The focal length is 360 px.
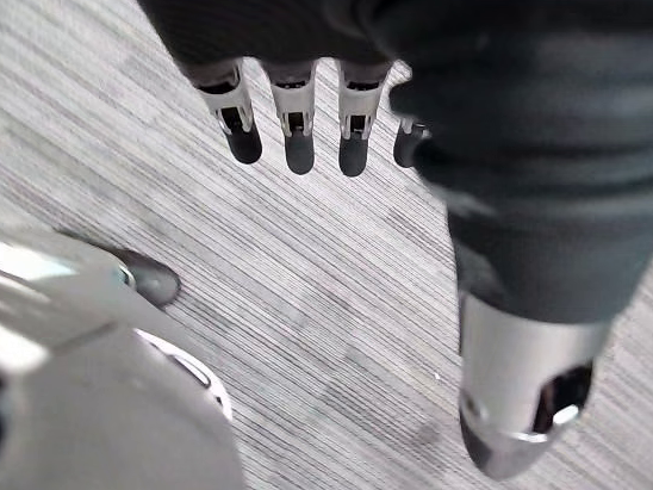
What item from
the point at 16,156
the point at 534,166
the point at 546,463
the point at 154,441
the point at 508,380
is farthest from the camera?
the point at 546,463

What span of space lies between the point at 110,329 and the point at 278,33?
0.20 metres

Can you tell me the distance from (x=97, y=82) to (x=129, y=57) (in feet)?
0.20

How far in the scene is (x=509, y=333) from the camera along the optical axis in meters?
0.07

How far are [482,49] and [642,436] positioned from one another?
89.3 cm

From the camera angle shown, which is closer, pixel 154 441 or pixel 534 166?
pixel 534 166

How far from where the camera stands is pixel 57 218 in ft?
1.68

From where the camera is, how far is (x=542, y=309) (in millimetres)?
64

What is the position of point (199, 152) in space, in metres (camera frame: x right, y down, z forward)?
(-0.192, -0.141, 0.559)

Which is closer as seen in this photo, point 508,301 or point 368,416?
point 508,301

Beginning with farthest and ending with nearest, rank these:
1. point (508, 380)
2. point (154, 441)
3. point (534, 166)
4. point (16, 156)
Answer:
point (16, 156)
point (154, 441)
point (508, 380)
point (534, 166)

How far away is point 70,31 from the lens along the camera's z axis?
540 mm

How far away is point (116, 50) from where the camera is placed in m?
0.55

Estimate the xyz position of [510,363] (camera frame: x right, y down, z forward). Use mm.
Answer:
(38, 24, 73)

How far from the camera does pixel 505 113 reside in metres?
0.05

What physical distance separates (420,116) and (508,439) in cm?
7.6

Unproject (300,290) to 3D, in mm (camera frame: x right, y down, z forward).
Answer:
(-39, 71, 565)

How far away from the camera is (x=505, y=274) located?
64 mm

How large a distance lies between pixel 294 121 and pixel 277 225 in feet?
1.36

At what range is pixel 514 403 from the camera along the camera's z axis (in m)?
0.08

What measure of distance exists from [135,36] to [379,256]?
19.78 inches

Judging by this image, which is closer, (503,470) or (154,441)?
(503,470)

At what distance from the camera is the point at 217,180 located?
0.56 m
